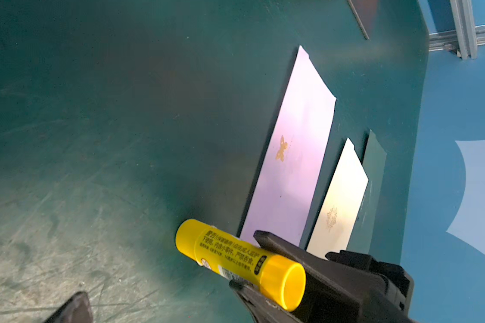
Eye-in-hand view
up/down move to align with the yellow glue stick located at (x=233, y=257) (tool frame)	down 6 centimetres
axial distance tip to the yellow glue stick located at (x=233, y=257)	6 centimetres
